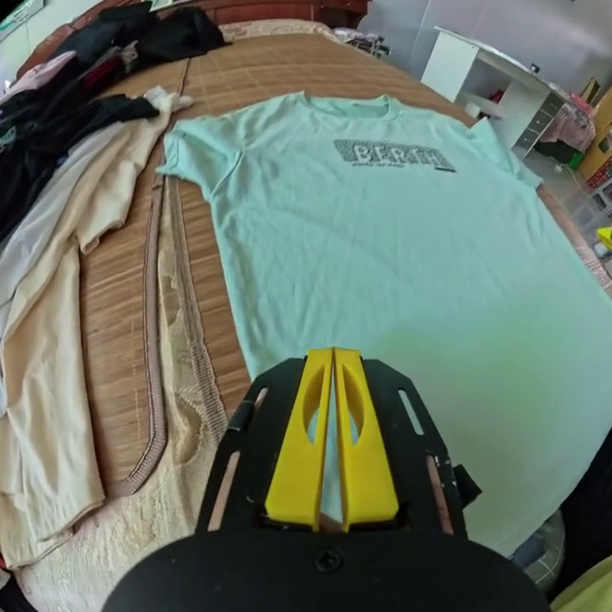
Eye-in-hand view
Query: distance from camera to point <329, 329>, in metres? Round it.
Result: 0.25 m
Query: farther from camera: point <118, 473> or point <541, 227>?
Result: point <541, 227>
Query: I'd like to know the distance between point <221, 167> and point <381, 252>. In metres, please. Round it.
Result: 0.26 m
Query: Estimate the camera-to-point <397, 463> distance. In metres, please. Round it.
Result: 0.06 m
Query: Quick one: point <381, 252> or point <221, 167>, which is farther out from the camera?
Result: point <221, 167>
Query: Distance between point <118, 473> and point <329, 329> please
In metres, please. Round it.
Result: 0.25 m
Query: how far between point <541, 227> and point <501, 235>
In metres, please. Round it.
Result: 0.16 m
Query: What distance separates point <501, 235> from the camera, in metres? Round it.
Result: 0.36 m
